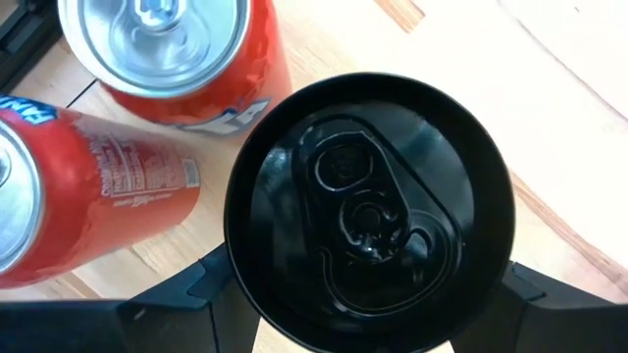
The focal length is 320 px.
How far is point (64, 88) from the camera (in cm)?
25.3
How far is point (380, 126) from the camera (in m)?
0.085
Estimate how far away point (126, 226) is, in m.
0.129
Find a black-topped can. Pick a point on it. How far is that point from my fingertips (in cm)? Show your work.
Where the fingertips would meet: at (346, 234), depth ≈ 11.0 cm
Black-topped can: at (369, 210), depth ≈ 8.3 cm
Ahead = object depth - fingertip depth = 8.3 - 11.0 = -2.7 cm
Right of the fingertips ≈ 0.4 cm
Down from the fingertips ≈ -1.1 cm
Straight-line distance = sqrt(ahead^2 + right^2 + down^2) = sqrt((-2.7)^2 + 0.4^2 + (-1.1)^2) = 2.9 cm
